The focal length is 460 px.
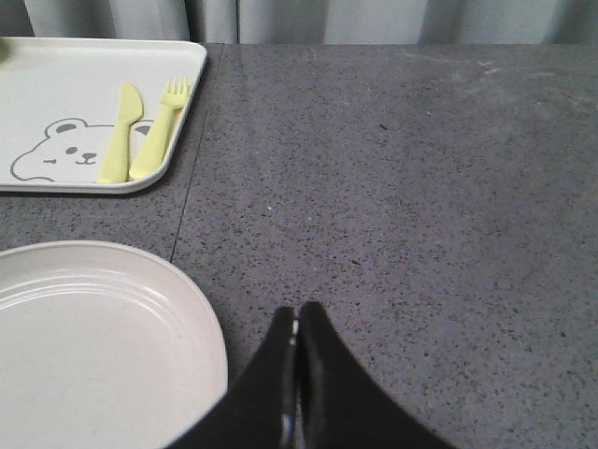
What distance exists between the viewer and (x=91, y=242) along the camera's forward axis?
280mm

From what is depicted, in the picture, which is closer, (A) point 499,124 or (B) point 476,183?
(B) point 476,183

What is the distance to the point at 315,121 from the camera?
442 millimetres

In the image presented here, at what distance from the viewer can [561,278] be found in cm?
30.3

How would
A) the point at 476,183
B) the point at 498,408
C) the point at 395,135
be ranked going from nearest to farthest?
the point at 498,408
the point at 476,183
the point at 395,135

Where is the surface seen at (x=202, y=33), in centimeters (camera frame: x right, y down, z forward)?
(-11.7, -22.4, 57.7)

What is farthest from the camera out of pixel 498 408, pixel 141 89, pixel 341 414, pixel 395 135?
pixel 141 89

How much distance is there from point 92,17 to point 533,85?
0.528 m

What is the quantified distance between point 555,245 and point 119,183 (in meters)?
0.315

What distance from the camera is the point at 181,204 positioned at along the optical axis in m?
0.348

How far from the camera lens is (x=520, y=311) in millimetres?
282

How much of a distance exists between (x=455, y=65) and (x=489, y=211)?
26.1 cm

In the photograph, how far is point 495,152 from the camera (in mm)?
410

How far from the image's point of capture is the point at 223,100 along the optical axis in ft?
1.532

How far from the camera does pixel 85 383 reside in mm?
242

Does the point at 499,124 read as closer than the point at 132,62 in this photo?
Yes

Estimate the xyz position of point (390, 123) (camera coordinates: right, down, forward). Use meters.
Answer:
(0.090, -0.087, 0.443)

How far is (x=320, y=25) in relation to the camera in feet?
1.912

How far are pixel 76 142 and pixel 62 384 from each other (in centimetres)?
22.7

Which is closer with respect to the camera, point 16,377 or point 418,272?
point 16,377

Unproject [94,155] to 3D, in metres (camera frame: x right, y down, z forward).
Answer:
(-0.167, -0.048, 0.385)

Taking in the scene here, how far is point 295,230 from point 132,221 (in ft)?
0.388

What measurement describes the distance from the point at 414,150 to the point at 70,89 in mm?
345
